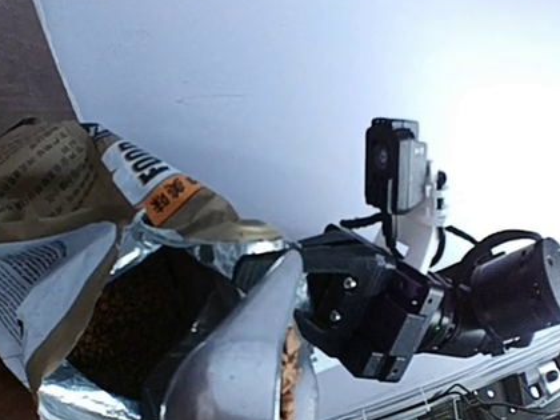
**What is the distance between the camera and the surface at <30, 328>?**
0.194 meters

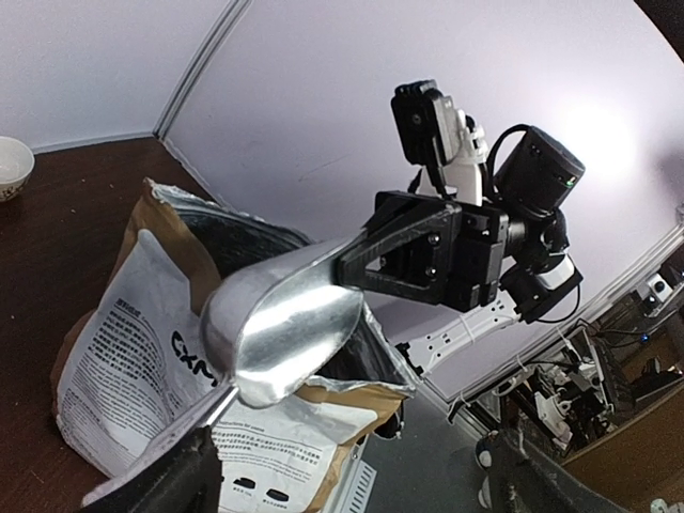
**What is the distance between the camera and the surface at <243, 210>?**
0.821 meters

